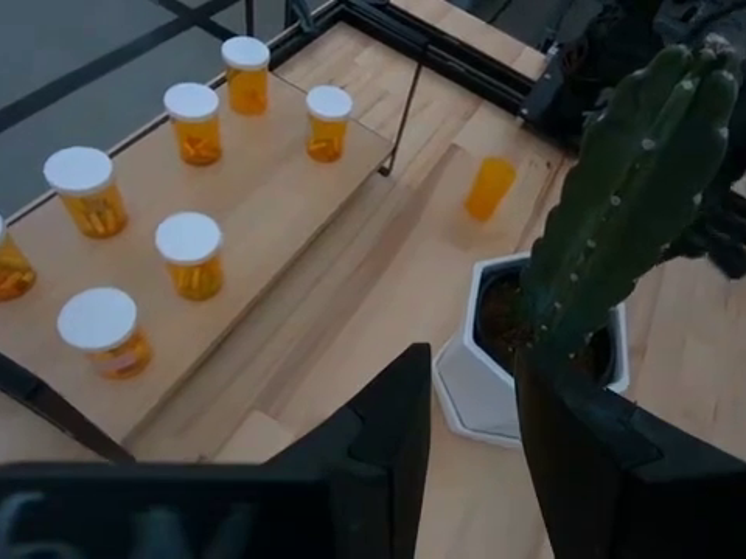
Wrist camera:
Question: Would cropping away the right half of this picture keep the cactus in view?
Answer: no

Question: If someone slid the cactus farther out on the gripper's same side, would it move right or left as seen by the camera?
Answer: right

